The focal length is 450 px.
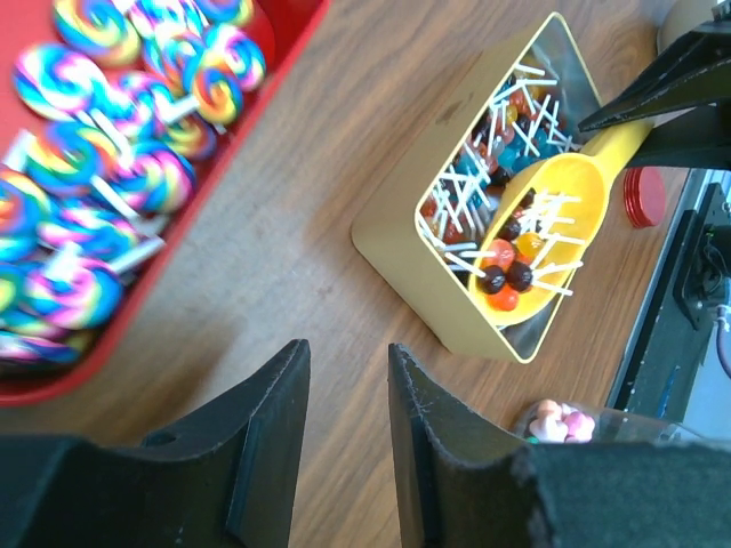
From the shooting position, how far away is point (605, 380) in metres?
0.396

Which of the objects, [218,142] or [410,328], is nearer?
[218,142]

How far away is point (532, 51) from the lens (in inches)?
11.85

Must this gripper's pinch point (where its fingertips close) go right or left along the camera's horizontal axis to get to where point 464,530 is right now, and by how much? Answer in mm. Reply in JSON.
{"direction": "right", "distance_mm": 19}

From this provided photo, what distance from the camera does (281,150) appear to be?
211 mm

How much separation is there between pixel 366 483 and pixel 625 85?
0.442 metres

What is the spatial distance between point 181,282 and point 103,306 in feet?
0.163

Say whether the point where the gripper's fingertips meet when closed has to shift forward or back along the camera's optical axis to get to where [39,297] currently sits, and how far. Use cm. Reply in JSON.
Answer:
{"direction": "back", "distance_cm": 2.1}

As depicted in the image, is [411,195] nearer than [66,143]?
No

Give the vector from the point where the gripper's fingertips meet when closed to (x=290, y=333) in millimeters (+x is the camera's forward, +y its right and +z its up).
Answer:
(64, -31, -2)

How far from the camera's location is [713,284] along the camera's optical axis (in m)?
0.516

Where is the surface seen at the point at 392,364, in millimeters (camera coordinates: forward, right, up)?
(122, 5, -24)

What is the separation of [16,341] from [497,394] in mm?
266

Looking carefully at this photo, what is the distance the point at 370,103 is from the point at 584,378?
0.286m

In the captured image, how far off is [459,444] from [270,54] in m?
0.198

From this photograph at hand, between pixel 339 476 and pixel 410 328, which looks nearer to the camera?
pixel 339 476

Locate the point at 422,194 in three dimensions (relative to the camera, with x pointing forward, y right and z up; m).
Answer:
(0.199, 0.022, 0.037)

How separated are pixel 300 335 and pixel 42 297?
0.357 ft

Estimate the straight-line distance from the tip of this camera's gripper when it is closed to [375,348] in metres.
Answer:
0.095

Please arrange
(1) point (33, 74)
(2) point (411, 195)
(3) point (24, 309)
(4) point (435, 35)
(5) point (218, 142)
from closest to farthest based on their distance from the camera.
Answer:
(3) point (24, 309), (1) point (33, 74), (5) point (218, 142), (2) point (411, 195), (4) point (435, 35)

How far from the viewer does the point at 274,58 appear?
0.205 metres

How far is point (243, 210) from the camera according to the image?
0.199 m

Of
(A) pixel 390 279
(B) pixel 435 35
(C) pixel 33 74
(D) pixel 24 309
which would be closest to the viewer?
(D) pixel 24 309

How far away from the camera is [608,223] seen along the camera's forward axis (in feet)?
1.336

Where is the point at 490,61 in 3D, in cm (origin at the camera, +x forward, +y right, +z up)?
(27.4, 7.3, 13.4)

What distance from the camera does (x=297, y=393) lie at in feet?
0.392

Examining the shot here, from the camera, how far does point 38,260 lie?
0.139 metres
